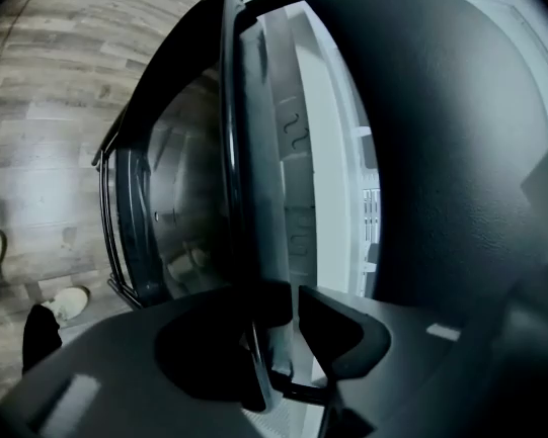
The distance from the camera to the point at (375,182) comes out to 54.6cm.
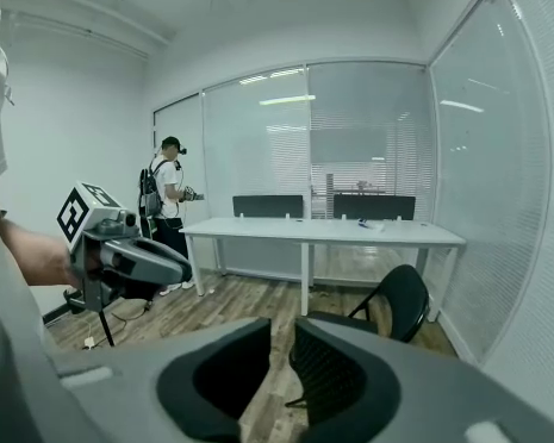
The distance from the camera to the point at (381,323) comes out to 121.0cm.
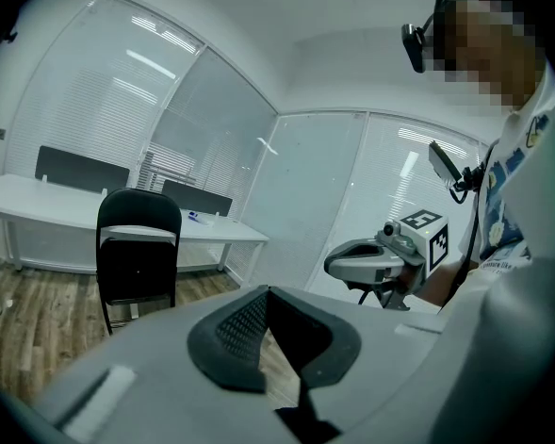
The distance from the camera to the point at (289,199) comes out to 149.3cm.
